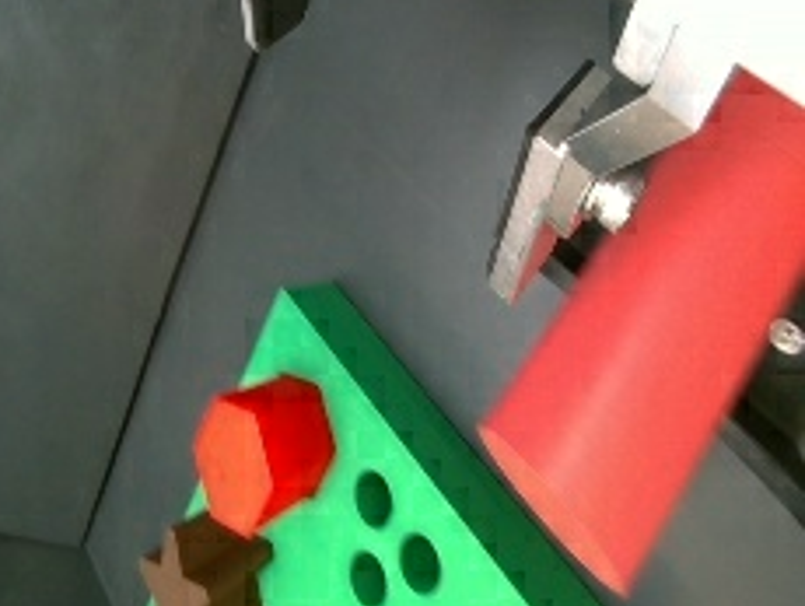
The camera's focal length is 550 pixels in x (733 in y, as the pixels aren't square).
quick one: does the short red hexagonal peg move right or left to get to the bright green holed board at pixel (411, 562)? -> right
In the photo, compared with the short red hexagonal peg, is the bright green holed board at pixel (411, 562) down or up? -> down
